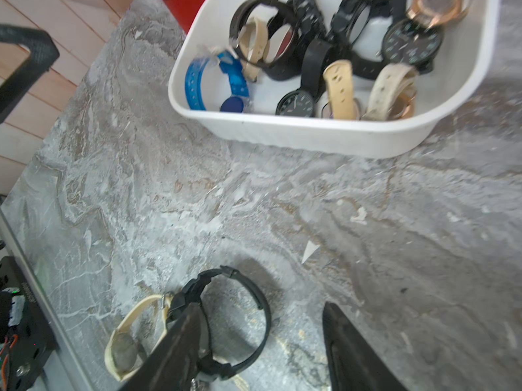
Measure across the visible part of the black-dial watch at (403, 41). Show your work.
Real size ≈ 3.8 cm
Edges: (385, 35), (436, 53)
Size in pixels = sqrt((436 - 385)^2 + (53 - 35)^2) = 54 px
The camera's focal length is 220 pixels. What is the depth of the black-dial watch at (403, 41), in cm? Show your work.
Distance = focal length * real size / size in pixels = 220 * 3.8 / 54 = 15.5 cm
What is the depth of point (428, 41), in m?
0.16
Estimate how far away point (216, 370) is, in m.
0.17
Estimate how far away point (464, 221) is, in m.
0.16
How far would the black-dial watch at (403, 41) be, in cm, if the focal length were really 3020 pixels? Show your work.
Distance = focal length * real size / size in pixels = 3020 * 3.8 / 54 = 212.5 cm
